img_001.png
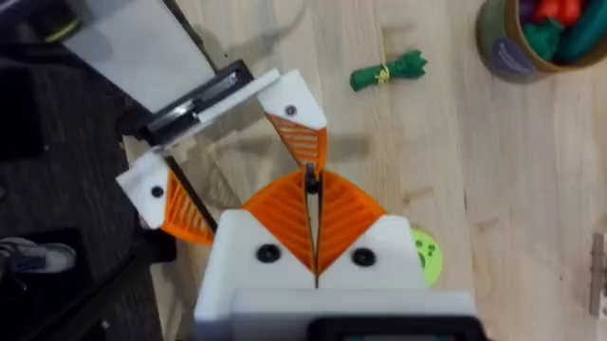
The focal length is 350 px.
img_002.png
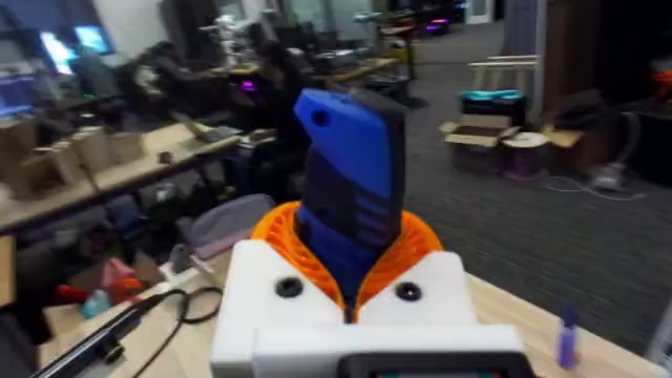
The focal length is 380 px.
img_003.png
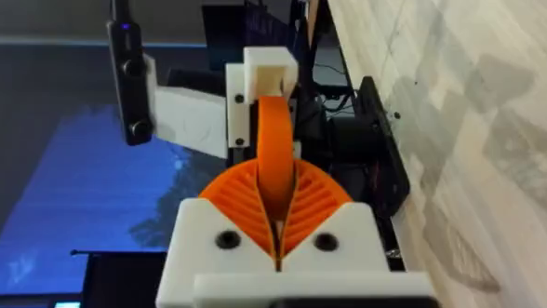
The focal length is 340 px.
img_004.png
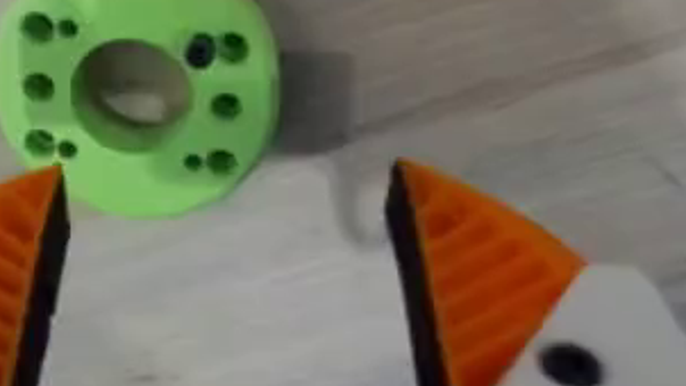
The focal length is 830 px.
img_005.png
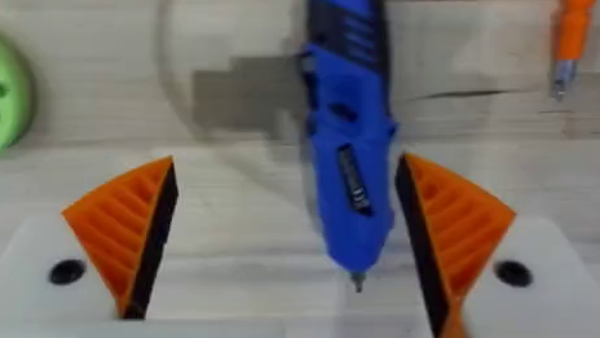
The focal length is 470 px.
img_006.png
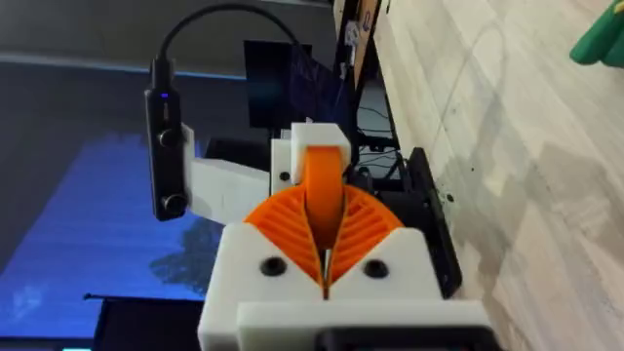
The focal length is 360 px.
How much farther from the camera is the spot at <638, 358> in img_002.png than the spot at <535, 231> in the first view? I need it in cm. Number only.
8.1
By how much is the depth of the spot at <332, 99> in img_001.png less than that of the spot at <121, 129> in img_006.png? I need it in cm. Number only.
244.6
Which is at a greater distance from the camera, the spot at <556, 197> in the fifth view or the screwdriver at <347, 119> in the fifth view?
spot at <556, 197> in the fifth view
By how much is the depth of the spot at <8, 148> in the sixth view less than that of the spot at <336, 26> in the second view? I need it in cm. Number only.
137.6
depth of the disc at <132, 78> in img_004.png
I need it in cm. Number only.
26.1
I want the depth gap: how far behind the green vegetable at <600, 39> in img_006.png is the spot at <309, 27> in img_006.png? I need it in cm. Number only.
308.9
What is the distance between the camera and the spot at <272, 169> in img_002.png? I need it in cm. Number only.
208.1
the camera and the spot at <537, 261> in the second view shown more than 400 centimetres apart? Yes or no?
No
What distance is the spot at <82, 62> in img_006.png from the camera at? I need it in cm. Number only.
329.8
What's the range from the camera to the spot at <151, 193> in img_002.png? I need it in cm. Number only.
271.3
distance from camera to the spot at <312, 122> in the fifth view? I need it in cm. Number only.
28.1
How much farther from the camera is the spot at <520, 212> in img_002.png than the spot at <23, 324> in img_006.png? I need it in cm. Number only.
68.3
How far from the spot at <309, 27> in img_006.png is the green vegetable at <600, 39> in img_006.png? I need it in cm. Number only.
333.6
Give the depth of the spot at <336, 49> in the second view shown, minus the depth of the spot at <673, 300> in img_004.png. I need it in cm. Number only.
291.5
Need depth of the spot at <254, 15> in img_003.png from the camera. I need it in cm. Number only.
109.7
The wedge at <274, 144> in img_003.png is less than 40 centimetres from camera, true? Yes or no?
Yes
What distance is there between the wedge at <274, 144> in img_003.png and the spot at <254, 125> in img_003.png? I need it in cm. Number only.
11.8
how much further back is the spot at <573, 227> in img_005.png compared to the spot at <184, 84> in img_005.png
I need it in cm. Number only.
5.8
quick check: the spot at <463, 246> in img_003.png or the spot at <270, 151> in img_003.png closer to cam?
spot at <270, 151> in img_003.png
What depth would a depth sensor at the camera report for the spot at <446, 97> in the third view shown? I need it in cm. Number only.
31.3
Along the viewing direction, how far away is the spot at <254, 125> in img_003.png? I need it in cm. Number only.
29.1
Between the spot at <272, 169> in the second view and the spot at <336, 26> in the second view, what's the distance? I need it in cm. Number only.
249.4
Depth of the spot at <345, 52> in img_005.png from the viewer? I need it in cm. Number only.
26.0
